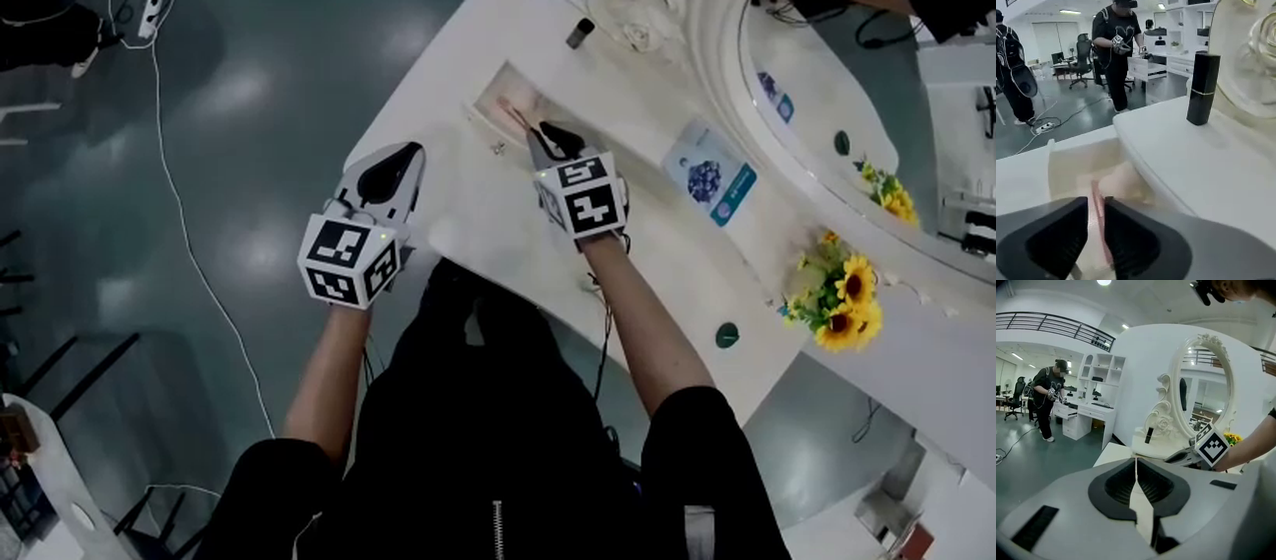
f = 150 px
### The spot at pixel (x=1091, y=136) closer than 20 centimetres to the lens?
no

### The spot at pixel (x=997, y=207) closer than 9 centimetres to the lens?
no

### The spot at pixel (x=1157, y=126) closer than 20 centimetres to the lens?
yes

### The spot at pixel (x=1192, y=209) closer than 20 centimetres to the lens?
yes

